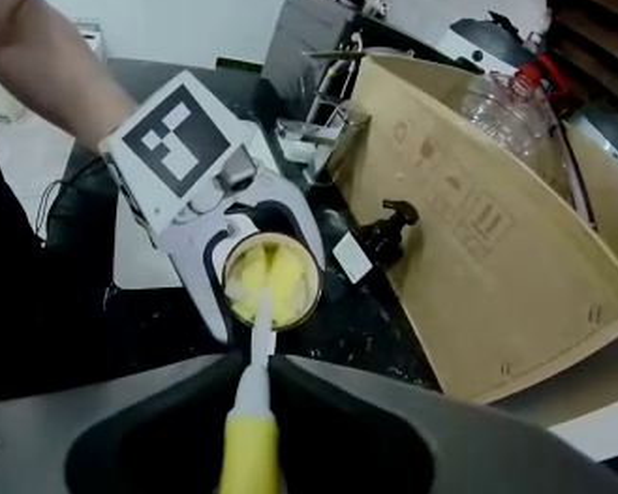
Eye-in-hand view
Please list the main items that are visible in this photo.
Cardboard box, pump bottle, round container, yellow-handled tool, patterned marker, grippers, arm, plastic bottle
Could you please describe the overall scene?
A gripper in the foreground holds a tool with a yellow handle, its tip pointing into a round container with yellow contents. A second gripper device, bearing a black-and-white square marker, is around the container, and a person's arm extends behind it. A dark pump bottle and a large cardboard box stand to the right on a dark surface, with assorted items in the background.
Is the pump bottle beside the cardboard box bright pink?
No, the pump bottle is dark-coloured.
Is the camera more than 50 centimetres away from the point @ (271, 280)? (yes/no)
No.
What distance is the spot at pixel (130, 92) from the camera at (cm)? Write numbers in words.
Forty-eight centimetres.
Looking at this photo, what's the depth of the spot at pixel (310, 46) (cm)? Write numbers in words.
Seventy-nine centimetres.
